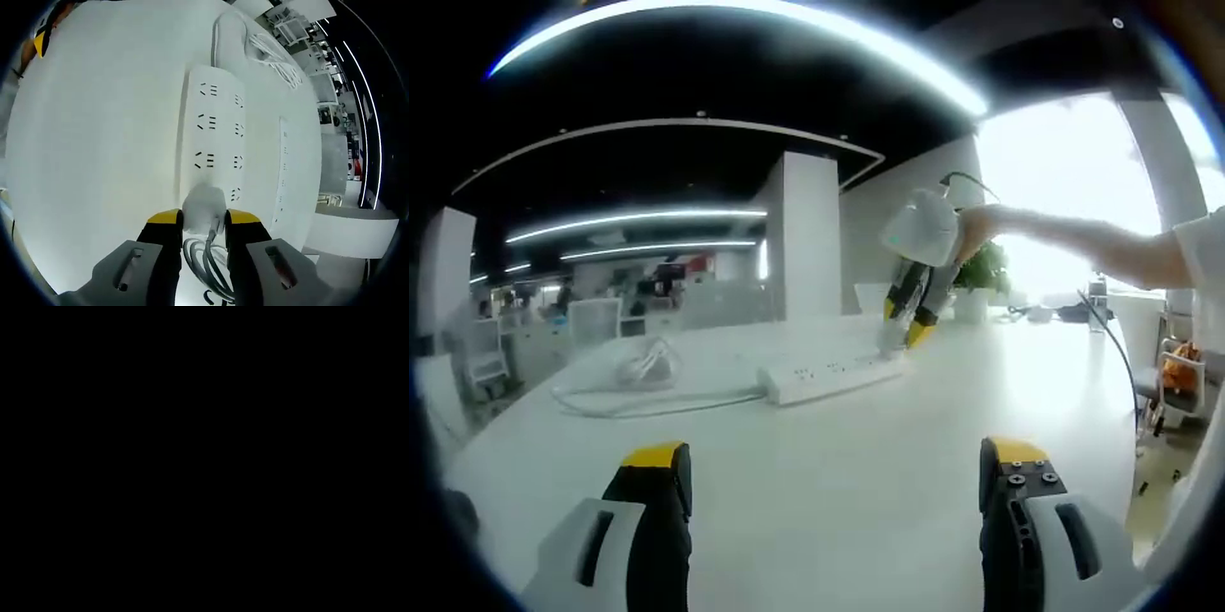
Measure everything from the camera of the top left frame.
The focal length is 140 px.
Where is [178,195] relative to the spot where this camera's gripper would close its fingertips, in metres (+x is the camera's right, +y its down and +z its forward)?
(-0.044, 0.002, 0.041)

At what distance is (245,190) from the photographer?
0.744ft

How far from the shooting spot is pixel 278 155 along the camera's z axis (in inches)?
11.35

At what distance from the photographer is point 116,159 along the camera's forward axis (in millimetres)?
132

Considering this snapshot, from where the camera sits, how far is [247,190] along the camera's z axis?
0.756 feet

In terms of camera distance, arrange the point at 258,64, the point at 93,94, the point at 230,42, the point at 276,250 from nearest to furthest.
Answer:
the point at 276,250 → the point at 93,94 → the point at 230,42 → the point at 258,64

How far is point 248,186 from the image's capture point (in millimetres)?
230

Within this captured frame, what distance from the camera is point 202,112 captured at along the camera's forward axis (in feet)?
0.530

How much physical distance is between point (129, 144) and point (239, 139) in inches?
5.59

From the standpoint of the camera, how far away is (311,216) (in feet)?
1.793

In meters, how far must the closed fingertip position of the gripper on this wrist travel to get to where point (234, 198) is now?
0.059

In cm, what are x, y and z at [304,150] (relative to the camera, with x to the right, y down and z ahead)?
(36.7, -0.7, 39.8)

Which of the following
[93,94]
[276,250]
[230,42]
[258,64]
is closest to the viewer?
[276,250]

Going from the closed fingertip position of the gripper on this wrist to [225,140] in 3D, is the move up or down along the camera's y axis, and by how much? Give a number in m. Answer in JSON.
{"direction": "up", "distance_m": 0.071}

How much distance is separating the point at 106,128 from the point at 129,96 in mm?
48

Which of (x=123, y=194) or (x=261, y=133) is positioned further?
(x=261, y=133)

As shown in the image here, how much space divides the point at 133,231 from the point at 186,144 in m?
0.132

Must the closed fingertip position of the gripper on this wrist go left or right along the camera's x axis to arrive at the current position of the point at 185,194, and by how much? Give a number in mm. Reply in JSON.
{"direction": "left", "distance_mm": 34}

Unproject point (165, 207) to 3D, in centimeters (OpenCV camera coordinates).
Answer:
(-5.0, 7.1, 15.9)

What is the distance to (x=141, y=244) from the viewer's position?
58 mm

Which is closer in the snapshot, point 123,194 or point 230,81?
point 123,194

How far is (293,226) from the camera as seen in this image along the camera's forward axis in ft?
1.249

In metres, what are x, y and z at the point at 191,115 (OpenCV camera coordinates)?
(-0.015, -0.045, 0.162)

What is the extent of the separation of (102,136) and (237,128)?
176 millimetres

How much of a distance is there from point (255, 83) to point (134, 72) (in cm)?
24.0

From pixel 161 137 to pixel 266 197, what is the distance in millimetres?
247

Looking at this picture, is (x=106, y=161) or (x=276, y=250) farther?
(x=106, y=161)
